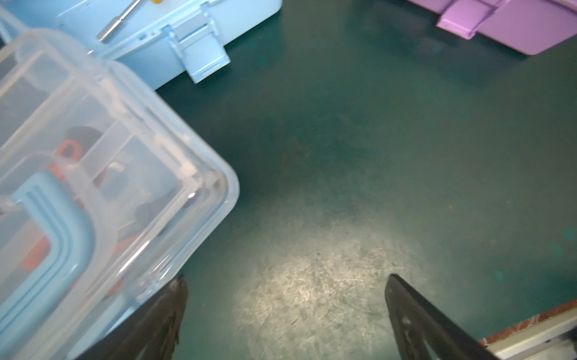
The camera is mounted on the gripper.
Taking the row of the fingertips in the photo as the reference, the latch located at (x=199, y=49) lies above it.
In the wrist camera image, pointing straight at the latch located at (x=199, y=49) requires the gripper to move up.
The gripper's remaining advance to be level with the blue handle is 2.2 centimeters.
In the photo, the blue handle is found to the left of the gripper.
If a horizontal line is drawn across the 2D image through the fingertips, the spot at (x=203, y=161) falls above it.
